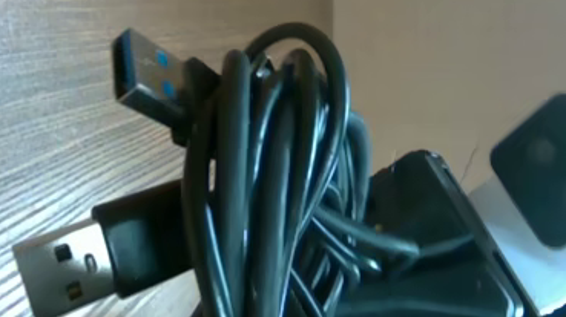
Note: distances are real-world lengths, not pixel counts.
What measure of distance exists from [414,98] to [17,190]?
2.188 ft

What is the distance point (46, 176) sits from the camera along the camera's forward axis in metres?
0.28

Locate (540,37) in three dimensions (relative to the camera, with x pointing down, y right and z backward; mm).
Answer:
(-175, 369, -724)

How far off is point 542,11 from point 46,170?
0.70 meters

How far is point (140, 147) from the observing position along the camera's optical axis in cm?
35.8

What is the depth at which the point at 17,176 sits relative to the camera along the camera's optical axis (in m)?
0.26

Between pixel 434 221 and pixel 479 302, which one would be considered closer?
pixel 479 302

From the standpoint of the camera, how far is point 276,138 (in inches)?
3.58

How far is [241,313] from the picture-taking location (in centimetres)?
7.7

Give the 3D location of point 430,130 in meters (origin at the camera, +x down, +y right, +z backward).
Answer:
(-0.046, 0.238, -0.823)

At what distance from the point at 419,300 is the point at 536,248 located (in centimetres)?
5.2

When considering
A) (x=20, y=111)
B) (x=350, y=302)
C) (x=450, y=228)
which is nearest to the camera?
(x=350, y=302)

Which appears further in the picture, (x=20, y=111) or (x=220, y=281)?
(x=20, y=111)

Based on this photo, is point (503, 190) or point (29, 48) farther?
point (29, 48)

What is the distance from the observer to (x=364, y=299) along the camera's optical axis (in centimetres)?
14.8

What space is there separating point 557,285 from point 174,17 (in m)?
0.31

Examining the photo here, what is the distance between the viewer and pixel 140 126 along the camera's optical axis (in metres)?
0.36

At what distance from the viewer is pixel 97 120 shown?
1.026ft

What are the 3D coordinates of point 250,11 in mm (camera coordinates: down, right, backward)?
(-154, -34, -513)

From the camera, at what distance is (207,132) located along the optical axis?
89 millimetres

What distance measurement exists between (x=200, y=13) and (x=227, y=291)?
1.231ft

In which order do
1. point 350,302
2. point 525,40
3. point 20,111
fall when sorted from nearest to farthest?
point 350,302 → point 20,111 → point 525,40

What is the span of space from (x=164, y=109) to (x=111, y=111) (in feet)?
0.82
